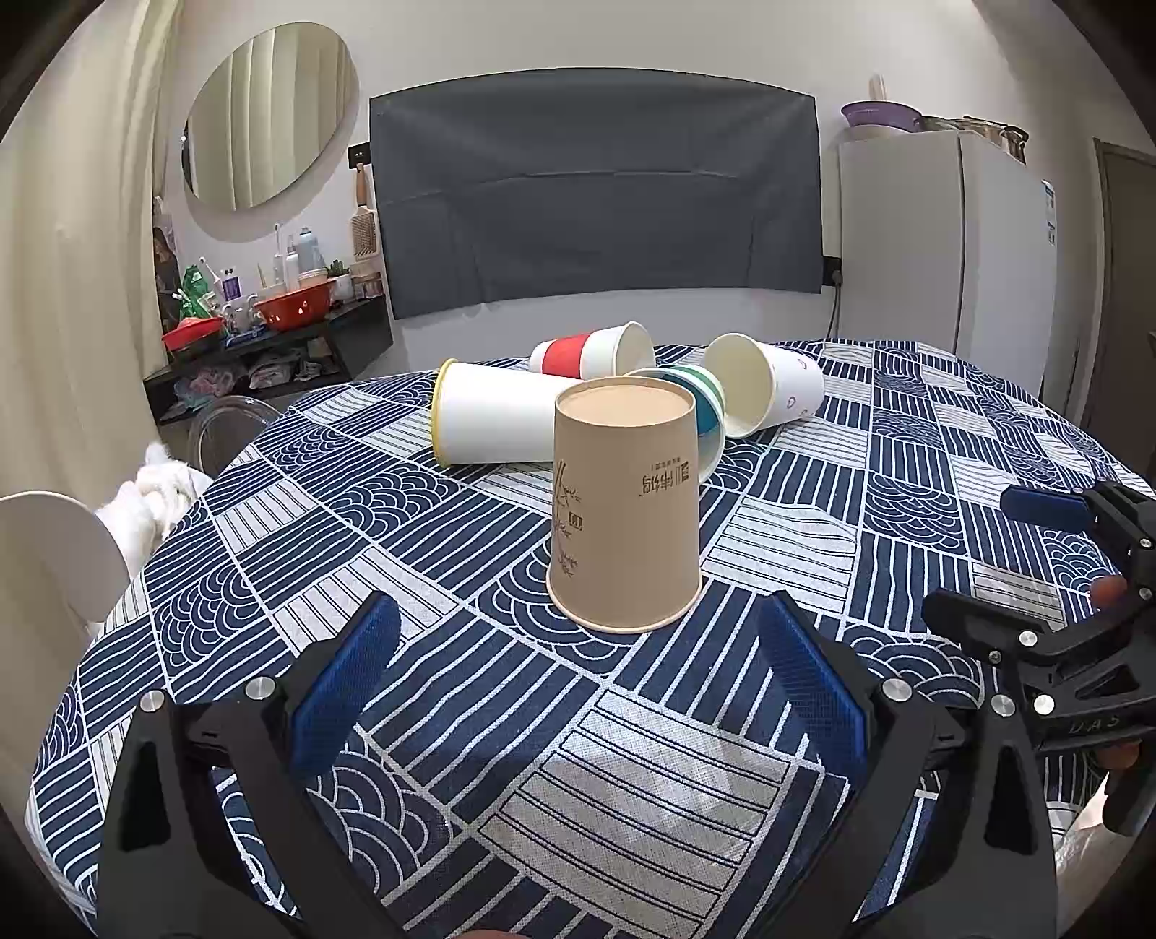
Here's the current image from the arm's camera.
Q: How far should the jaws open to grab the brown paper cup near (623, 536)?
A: 2 inches.
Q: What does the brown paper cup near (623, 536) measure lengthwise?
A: 4 inches.
